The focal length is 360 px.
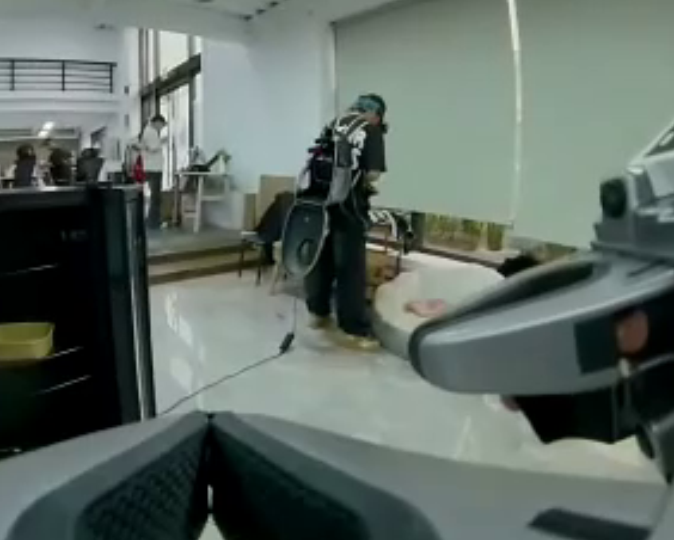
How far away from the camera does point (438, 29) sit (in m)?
2.823

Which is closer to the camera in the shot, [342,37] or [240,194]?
[342,37]

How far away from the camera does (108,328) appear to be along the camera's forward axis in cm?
66.5

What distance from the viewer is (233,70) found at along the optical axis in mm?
4015

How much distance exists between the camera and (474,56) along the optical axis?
107.39 inches

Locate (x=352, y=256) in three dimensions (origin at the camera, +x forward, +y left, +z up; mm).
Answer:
(2450, -103, 85)

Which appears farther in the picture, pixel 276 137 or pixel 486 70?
pixel 276 137

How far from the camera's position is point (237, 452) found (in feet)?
0.319

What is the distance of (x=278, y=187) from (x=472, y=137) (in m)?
1.984

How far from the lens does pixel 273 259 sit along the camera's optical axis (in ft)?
11.304

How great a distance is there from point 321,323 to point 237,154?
105.51 inches

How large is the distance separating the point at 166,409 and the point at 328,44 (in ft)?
11.767

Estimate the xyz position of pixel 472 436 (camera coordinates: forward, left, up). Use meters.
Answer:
(1.680, -0.648, -0.745)

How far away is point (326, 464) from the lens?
8.4 cm

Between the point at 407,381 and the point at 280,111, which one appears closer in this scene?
the point at 407,381

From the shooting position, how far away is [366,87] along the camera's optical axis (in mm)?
3351

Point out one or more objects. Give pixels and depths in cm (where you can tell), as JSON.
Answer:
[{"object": "person", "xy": [342, 216]}, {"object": "yellow container", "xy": [15, 342], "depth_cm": 55.9}]

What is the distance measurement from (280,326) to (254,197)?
1.935m
